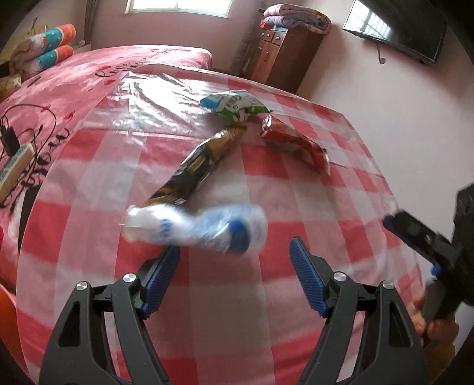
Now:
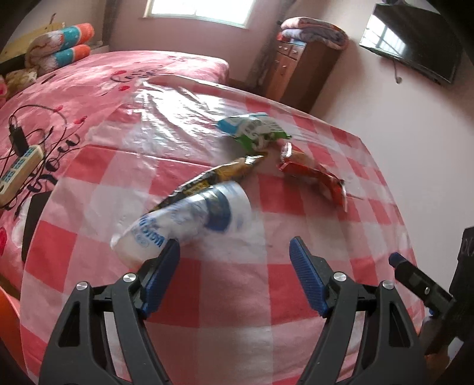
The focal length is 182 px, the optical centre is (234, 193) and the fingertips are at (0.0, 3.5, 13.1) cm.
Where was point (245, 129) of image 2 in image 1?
[226, 104]
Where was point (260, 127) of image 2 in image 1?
[240, 101]
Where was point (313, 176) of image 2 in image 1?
[294, 142]
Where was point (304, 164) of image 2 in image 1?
[284, 132]
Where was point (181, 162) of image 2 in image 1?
[168, 136]
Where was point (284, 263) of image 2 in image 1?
[272, 222]
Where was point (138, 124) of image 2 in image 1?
[126, 108]
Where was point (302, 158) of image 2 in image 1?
[283, 128]
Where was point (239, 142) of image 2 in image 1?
[221, 115]
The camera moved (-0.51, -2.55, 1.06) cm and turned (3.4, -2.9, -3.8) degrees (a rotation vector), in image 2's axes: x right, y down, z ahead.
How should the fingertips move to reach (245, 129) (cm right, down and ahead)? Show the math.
Match in image 1: (226, 104)
Lens distortion: too large to triangulate
Depth ~ 22.1 cm
Right of the camera ~ 1.4 cm
Down from the camera ~ -8.0 cm
From the fingertips = (right, down, depth) - fingertips = (1.4, -8.0, 22.1) - (0.0, 3.5, 13.1) = (1.4, -11.5, 9.0) cm
Would closing now pinch that exact spot? no
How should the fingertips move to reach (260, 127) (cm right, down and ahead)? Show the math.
Match in image 1: (240, 101)
Lens distortion: too large to triangulate
Depth ~ 23.0 cm
Right of the camera ~ 3.5 cm
Down from the camera ~ -8.8 cm
From the fingertips = (right, down, depth) - fingertips = (3.5, -8.8, 23.0) - (0.0, 3.5, 13.1) = (3.5, -12.3, 9.9) cm
Would closing now pinch that exact spot? no
